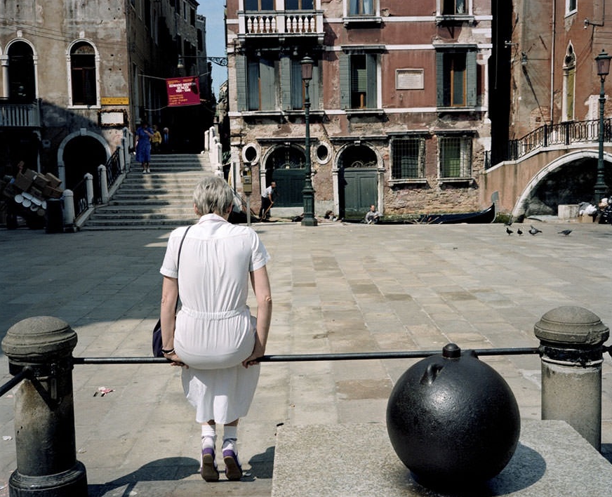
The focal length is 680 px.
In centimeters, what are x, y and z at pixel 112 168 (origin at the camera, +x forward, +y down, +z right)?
(2374, -280, -673)

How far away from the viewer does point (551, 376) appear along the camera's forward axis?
146 inches

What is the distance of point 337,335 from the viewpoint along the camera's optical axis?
7.29 meters

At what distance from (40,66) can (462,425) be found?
26.9m

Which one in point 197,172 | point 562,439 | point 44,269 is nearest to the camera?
point 562,439

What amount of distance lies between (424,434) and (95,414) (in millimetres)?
3199

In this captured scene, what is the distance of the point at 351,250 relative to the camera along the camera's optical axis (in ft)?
47.0

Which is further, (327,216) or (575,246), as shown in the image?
(327,216)

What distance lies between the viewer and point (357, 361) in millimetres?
6492

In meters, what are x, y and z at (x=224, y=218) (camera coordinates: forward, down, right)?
(3.66, -0.16, -0.44)

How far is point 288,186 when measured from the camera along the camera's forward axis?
2794cm

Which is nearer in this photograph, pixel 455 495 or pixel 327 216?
pixel 455 495

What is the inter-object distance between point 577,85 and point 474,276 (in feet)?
61.9

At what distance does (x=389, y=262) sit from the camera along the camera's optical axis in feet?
40.8

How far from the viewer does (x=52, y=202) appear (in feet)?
62.3

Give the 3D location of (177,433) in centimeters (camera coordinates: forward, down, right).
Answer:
(477, 129, -90)

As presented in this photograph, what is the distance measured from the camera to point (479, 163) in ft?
93.7

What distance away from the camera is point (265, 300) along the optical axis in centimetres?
357

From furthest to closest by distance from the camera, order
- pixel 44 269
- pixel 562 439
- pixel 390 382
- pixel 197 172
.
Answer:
pixel 197 172 → pixel 44 269 → pixel 390 382 → pixel 562 439

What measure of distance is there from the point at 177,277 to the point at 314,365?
3004mm

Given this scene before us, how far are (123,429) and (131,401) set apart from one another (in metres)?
0.60

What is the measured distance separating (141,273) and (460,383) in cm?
962

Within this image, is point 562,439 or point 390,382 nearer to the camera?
point 562,439
